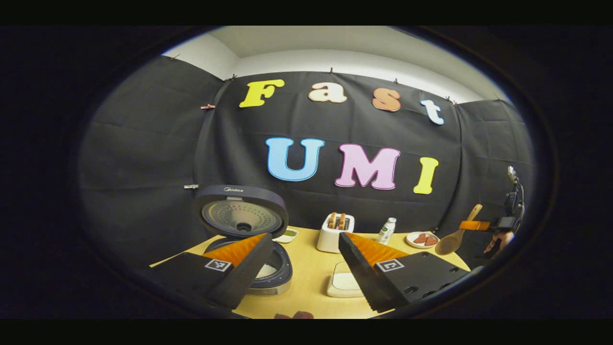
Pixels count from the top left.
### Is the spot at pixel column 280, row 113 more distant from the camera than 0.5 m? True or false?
true

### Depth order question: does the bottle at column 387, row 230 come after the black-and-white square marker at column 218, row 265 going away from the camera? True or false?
true

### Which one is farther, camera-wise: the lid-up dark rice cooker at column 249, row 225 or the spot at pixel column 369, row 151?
spot at pixel column 369, row 151

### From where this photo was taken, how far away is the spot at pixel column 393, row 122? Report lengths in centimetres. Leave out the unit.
75.5

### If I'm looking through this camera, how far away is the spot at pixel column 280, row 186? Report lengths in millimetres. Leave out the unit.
879

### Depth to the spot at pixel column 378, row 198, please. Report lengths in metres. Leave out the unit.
0.810

